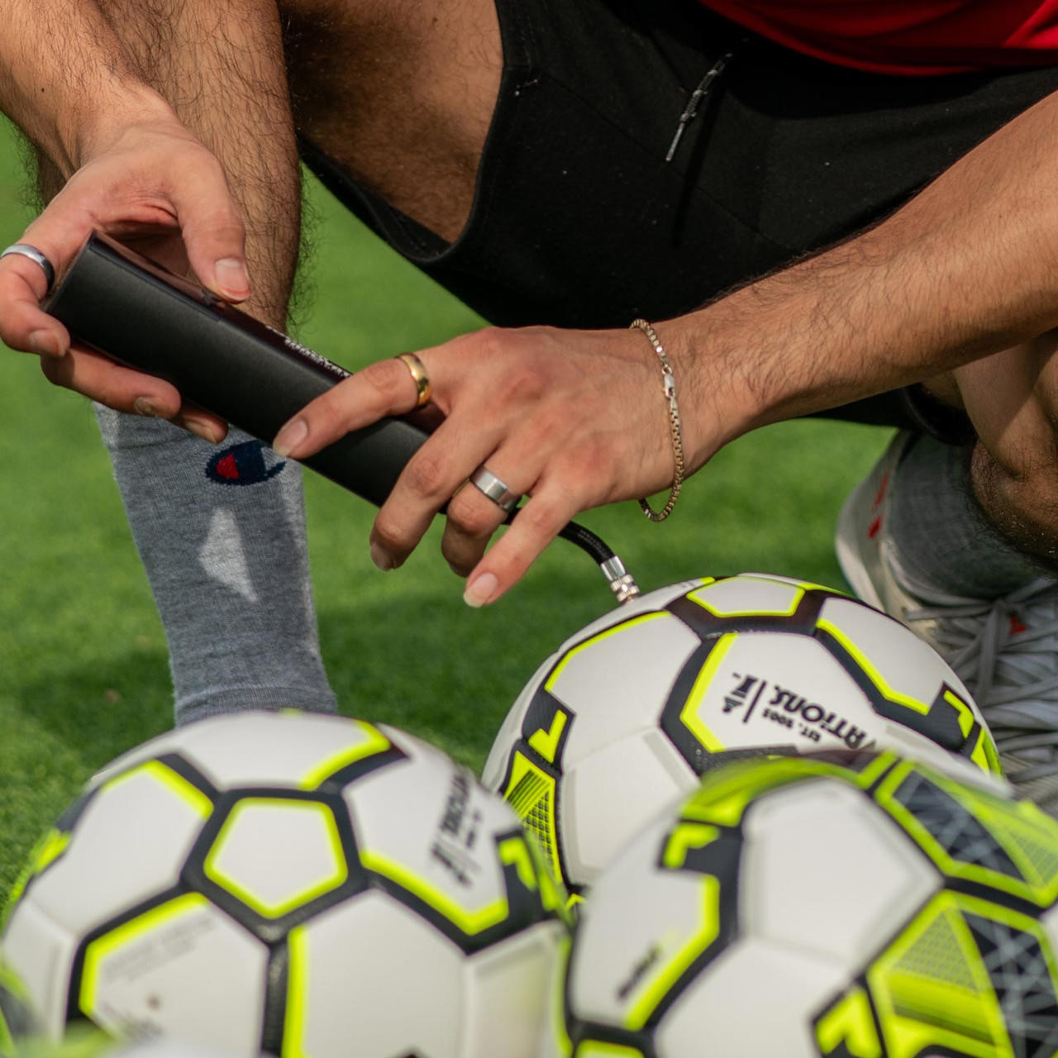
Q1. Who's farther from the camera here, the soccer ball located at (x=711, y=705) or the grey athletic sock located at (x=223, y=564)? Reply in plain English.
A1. It would be the grey athletic sock.

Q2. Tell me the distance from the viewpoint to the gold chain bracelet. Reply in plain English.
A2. I'd estimate 846 mm.

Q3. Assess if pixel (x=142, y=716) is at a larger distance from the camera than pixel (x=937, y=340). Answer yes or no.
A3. Yes

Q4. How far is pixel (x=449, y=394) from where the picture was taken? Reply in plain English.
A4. Close to 819 mm.

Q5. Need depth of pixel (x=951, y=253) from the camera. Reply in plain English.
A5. Somewhere near 874 mm.

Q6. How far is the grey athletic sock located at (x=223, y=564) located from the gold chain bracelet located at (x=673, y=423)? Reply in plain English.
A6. Looks like 252 mm.

